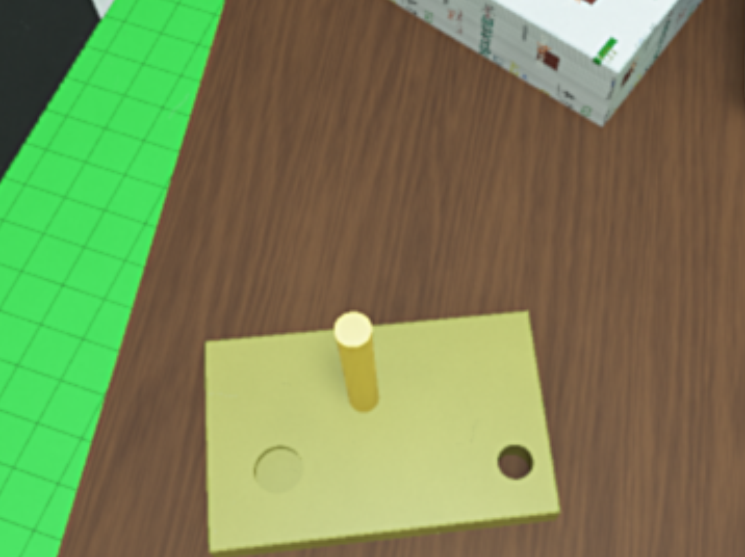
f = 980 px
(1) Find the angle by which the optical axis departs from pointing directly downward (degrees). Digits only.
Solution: 26
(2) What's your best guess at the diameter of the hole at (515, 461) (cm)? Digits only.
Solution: 1.1
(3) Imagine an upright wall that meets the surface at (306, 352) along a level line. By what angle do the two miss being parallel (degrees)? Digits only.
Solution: 90
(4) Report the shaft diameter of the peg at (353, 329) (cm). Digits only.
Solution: 1.0
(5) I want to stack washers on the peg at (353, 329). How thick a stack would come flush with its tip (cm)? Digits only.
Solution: 5.6
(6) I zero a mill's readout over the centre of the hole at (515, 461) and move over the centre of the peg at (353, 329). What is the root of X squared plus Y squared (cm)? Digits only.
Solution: 5.2
